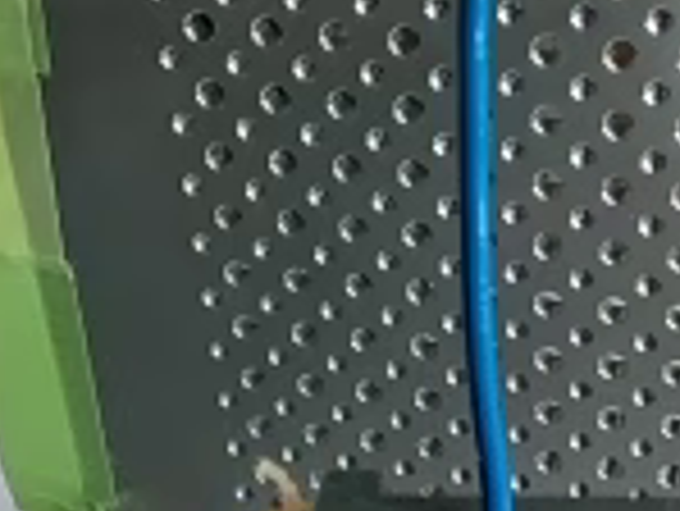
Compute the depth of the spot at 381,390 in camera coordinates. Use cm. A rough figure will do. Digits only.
45
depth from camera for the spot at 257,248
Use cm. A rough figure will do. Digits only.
44
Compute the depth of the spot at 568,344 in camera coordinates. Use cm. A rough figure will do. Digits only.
42
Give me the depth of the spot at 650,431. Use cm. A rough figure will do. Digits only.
42
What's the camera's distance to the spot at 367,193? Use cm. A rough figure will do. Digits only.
41
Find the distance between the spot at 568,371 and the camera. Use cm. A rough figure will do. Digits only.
42
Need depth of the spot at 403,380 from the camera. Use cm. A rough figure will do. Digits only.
44
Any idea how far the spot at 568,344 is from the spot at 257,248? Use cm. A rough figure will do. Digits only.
10
